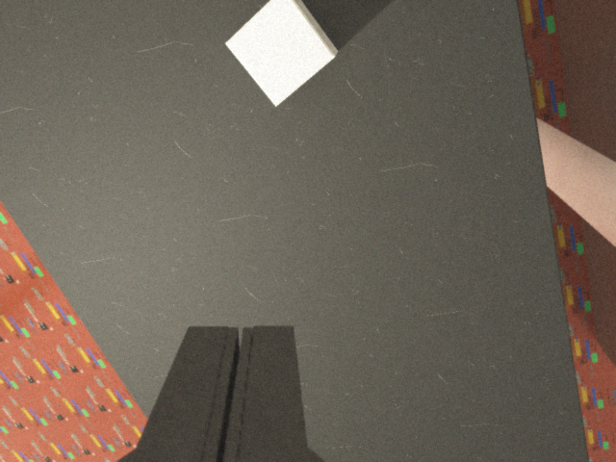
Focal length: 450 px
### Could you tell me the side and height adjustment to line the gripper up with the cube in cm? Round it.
0 centimetres to the right and 3 centimetres up should do it.

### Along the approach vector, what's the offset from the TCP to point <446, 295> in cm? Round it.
About 31 centimetres along the axis.

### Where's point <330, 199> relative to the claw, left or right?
For point <330, 199>, it's right.

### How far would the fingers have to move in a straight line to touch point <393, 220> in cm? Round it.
I estimate 36 centimetres.

